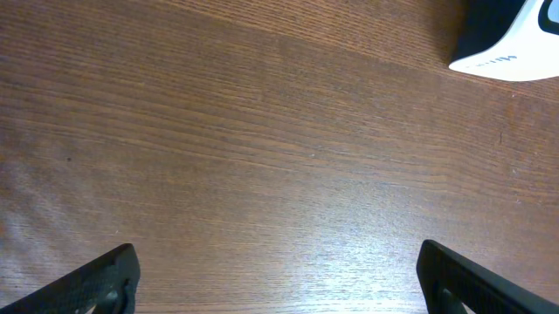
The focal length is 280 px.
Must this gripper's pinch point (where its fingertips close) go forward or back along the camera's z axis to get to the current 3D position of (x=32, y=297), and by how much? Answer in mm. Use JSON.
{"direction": "back", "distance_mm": 34}

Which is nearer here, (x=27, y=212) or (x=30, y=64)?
(x=30, y=64)

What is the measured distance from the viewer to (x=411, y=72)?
0.807ft

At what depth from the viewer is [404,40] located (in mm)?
238

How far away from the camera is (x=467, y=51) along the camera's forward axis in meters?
0.223

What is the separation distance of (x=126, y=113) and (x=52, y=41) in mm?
64

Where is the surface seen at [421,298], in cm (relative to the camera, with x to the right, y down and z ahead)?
(15.6, 15.6, 31.0)

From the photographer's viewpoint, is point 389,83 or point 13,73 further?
point 389,83

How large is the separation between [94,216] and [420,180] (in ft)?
0.945

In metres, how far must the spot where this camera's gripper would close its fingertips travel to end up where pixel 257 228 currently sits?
0.160

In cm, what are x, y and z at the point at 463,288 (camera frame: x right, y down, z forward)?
(4.7, 3.4, 7.3)

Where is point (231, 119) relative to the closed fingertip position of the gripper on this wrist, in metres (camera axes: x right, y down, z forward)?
(-0.037, -0.064, 0.130)

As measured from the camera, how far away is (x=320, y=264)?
27.4 centimetres

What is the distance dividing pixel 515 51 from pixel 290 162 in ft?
0.601

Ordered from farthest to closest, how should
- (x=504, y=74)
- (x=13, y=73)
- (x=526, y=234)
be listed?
(x=526, y=234) → (x=504, y=74) → (x=13, y=73)

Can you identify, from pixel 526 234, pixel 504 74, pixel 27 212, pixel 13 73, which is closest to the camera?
pixel 13 73

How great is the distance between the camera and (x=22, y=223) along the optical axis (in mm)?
212

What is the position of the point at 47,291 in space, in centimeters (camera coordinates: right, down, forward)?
(-5.2, 3.0, 6.3)

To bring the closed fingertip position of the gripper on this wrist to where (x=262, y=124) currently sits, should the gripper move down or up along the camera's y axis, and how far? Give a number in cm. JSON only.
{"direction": "up", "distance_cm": 6.1}

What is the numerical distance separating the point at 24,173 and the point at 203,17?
0.173 metres

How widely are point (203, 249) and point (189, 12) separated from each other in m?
0.189

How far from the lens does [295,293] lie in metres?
0.276

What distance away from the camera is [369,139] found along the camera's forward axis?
25.3 cm

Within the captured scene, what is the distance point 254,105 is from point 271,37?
2.12 inches

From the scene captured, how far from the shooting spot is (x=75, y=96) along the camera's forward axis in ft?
0.655

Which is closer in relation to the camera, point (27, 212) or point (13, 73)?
point (13, 73)

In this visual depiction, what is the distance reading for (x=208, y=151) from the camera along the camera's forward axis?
22.7 centimetres
